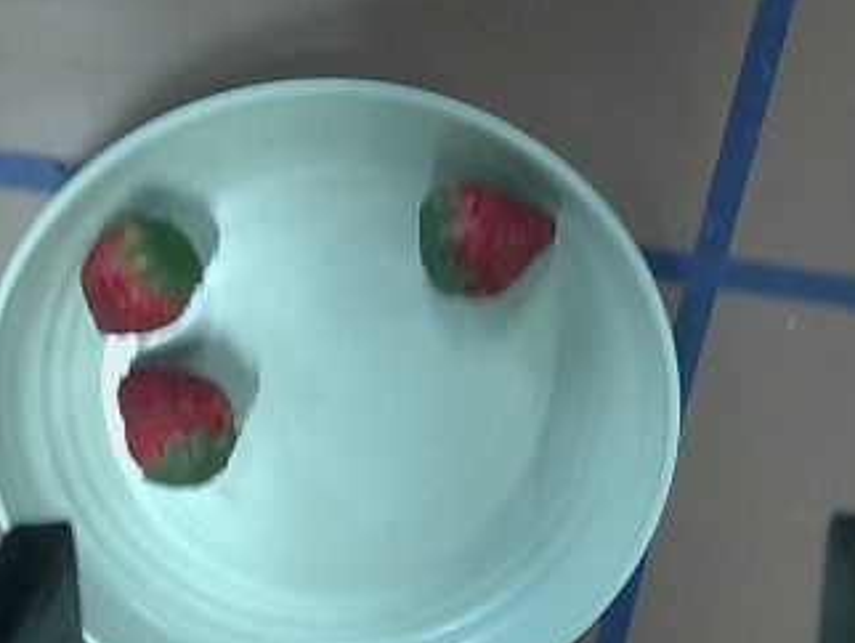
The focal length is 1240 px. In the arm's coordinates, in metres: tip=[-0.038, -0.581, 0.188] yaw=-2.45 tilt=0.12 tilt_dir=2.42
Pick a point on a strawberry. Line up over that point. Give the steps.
Strawberry: at (481, 237)
Going straight down, the gripper lands at: (401, 160)
Gap right in the picture ~ 0.020 m
Gap up in the picture ~ -0.018 m
Picture right, in the arm's axes = (cos(yaw), sin(yaw)) = (cos(-2.45), sin(-2.45)) = (-0.770, -0.638)
Picture up, in the arm's axes = (-sin(yaw), cos(yaw)) = (0.638, -0.770)
Move = gap right * picture right + gap up * picture up = 0.020 * (-0.770, -0.638) + (-0.018) * (0.638, -0.770) = (-0.027, 0.001) m
Goal = tip + move = (-0.038, -0.581) + (-0.027, 0.001) = (-0.065, -0.580) m
Distance to move = sqrt((-0.027)**2 + 0.001**2) = 0.027 m
Lined up already (within 0.02 m)? 0.027 >= 0.02, so no
